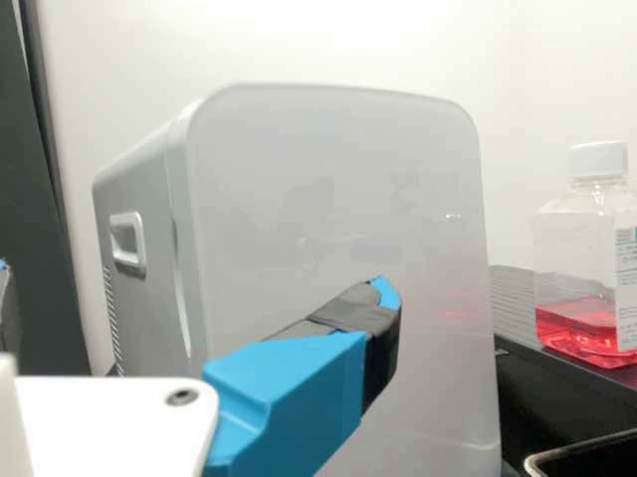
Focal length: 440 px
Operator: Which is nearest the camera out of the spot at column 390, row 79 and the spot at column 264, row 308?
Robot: It's the spot at column 264, row 308.
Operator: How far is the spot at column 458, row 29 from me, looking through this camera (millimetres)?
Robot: Around 1194 mm.
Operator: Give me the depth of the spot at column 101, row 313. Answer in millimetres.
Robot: It's 1265 mm away.
